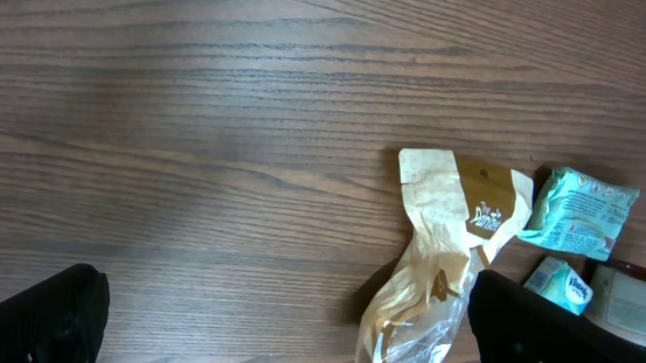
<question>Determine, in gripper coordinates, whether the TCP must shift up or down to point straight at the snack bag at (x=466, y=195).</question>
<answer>down</answer>
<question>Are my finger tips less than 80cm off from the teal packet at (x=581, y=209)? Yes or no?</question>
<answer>yes</answer>
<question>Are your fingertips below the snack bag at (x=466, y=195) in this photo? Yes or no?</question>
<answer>yes</answer>
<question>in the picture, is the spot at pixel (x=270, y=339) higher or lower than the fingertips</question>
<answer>lower</answer>
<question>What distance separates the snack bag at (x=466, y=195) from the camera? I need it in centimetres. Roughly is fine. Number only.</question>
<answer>28</answer>
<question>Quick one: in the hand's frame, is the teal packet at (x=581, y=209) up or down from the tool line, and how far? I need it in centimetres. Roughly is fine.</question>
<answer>12 down</answer>
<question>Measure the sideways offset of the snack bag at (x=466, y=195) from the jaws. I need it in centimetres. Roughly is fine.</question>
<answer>14 to the right</answer>
